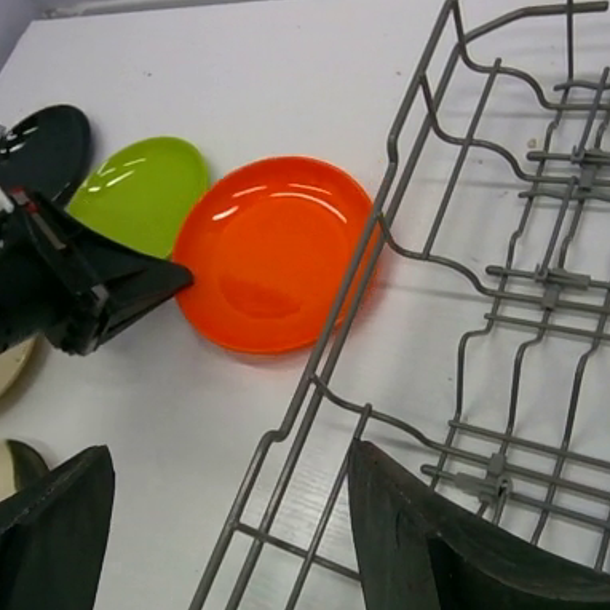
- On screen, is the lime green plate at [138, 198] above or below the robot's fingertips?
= Above
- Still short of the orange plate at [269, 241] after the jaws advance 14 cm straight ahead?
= Yep
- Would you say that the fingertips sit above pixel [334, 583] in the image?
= Yep
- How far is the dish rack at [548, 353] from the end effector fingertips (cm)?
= 27.0
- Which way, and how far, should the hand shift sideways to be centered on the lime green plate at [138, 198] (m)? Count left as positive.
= +0.093
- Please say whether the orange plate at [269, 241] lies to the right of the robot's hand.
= Yep
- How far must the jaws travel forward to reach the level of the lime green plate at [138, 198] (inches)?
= 15.5
